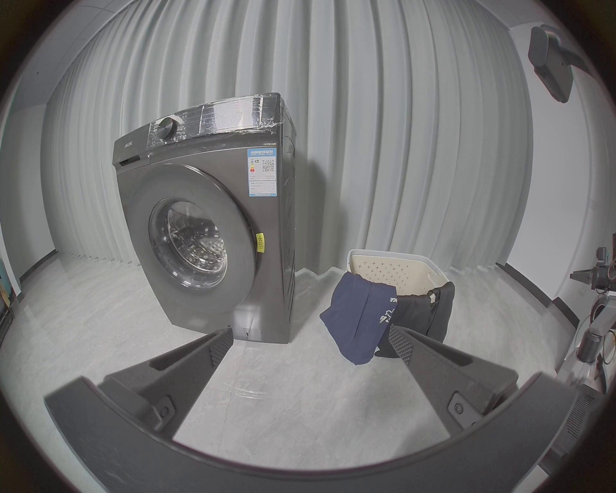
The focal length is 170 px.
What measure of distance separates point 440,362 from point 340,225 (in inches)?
40.02

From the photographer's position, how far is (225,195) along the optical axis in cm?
33.2

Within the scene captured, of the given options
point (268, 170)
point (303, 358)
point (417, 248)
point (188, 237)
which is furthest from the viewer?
point (417, 248)

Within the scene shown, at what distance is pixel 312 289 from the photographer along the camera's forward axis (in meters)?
0.984

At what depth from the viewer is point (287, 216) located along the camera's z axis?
0.505 metres

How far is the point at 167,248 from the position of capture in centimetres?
49.5

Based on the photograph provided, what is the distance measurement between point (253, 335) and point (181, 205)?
0.538 metres

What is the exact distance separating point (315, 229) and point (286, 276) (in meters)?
0.501

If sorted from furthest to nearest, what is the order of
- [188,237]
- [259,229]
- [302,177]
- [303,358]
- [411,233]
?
[411,233]
[302,177]
[303,358]
[188,237]
[259,229]

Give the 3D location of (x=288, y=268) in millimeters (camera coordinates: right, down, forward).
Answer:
(-69, 80, 583)

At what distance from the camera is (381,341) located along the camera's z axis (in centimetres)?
53.3

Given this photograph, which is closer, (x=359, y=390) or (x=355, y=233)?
(x=359, y=390)

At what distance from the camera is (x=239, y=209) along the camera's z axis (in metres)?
0.360

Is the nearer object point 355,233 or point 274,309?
point 274,309

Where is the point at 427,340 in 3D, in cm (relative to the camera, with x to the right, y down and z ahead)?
(6.1, 4.8, 6.7)

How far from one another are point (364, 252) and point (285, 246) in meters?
0.374

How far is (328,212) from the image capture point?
91.3 centimetres

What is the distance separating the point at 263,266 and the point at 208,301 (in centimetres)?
24.1

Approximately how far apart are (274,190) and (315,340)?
62.6 centimetres

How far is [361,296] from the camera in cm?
46.8

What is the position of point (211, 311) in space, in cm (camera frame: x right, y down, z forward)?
(-32.8, 22.1, 49.9)

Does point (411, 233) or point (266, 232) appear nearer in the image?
point (266, 232)

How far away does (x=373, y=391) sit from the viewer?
454 millimetres
